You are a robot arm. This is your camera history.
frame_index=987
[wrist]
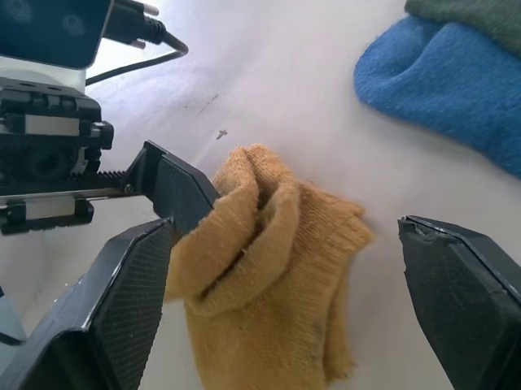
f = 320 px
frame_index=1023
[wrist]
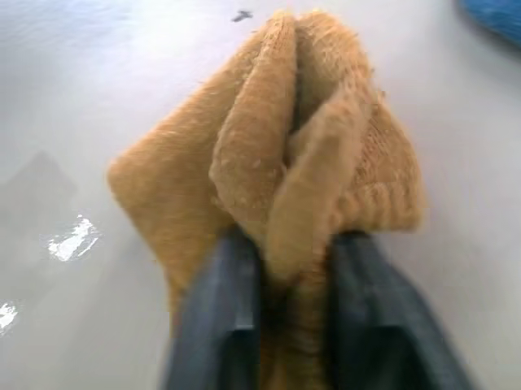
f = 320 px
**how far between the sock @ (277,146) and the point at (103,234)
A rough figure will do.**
73 mm.

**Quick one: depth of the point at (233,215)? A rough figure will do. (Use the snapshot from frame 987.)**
116 mm.

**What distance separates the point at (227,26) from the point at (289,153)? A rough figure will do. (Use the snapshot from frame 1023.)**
88 mm.

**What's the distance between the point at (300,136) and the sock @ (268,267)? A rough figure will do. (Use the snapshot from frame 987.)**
88 mm.

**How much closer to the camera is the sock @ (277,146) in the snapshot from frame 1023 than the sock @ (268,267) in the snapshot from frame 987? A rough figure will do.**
45 mm.

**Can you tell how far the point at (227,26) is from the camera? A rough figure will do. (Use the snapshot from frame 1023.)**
135 mm.

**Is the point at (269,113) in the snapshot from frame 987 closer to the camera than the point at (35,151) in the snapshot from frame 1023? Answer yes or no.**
No.

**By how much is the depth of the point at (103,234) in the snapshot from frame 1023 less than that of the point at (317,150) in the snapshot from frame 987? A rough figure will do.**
60 mm.

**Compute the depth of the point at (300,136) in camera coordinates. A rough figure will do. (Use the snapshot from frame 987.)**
181 mm.

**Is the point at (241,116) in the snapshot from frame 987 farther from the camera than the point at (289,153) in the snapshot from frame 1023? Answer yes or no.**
Yes.

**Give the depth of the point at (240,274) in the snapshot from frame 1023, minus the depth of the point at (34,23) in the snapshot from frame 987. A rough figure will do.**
-48 mm.

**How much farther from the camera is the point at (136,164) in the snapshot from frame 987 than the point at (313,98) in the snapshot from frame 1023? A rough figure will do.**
76 mm.

